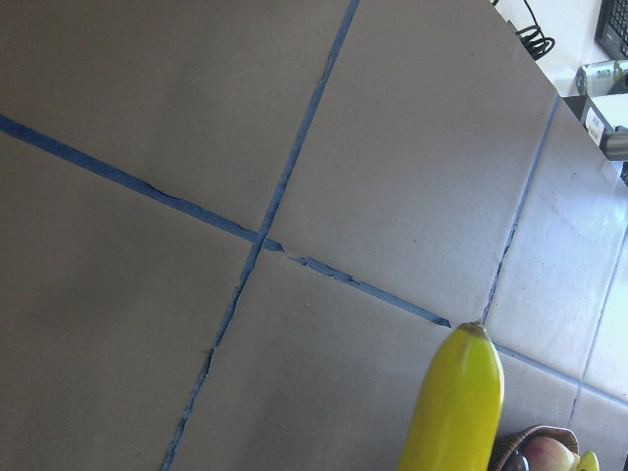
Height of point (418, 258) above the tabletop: 0.0 centimeters
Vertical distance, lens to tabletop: 36.6 centimeters
